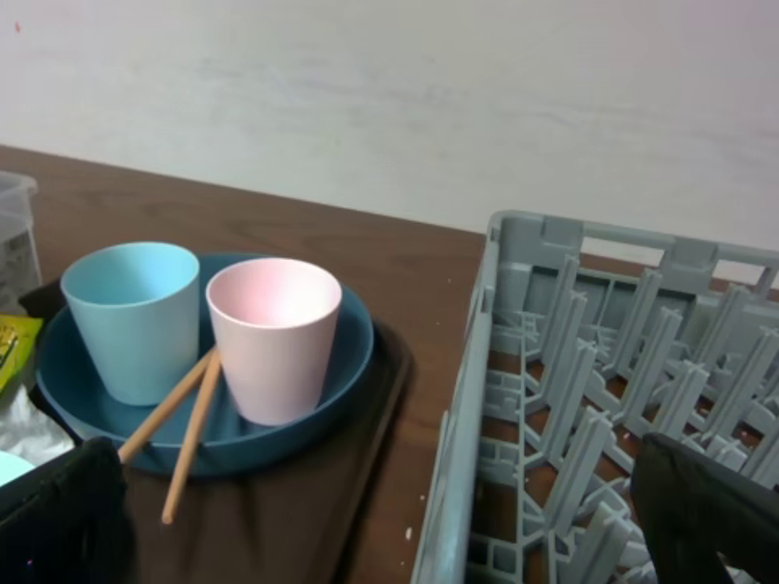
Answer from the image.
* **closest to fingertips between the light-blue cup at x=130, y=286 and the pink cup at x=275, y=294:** The pink cup.
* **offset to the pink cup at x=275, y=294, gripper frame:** Left by 57mm; down by 67mm; forward by 225mm.
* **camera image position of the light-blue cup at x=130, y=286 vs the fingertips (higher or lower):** Higher.
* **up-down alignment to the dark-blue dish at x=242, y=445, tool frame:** Down by 111mm.
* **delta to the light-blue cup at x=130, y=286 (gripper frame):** Left by 150mm; down by 65mm; forward by 230mm.
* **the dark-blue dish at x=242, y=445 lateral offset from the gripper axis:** Left by 63mm.
